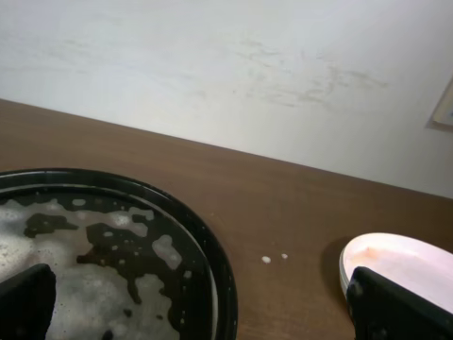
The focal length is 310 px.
Query: How far away along the pointing direction is the white plate at 422,267 from the gripper fingertips?
Result: About 23 cm
Query: Lateral shift needed to align the end effector with the white plate at 422,267?
Result: 28 cm to the right
